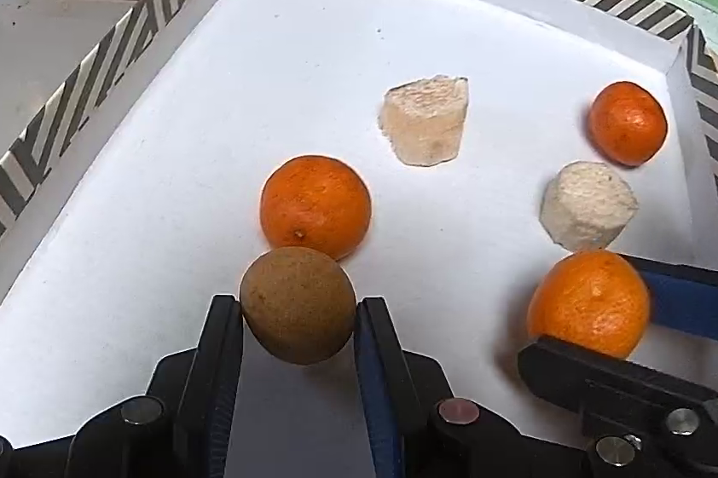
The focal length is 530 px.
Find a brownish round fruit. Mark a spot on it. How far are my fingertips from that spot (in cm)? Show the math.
Where the fingertips would meet: at (294, 327), depth ≈ 13.1 cm
Brownish round fruit: at (294, 292), depth ≈ 11.4 cm
Ahead = object depth − fingertip depth = 11.4 − 13.1 = -1.7 cm
Right of the fingertips ≈ 0.0 cm
Down from the fingertips ≈ -1.2 cm
Straight-line distance = √(ahead² + right² + down²) = √((-1.7)² + 0.0² + (-1.2)²) = 2.1 cm
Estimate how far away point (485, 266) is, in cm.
15.5
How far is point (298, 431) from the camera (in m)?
0.125
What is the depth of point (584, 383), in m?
0.103
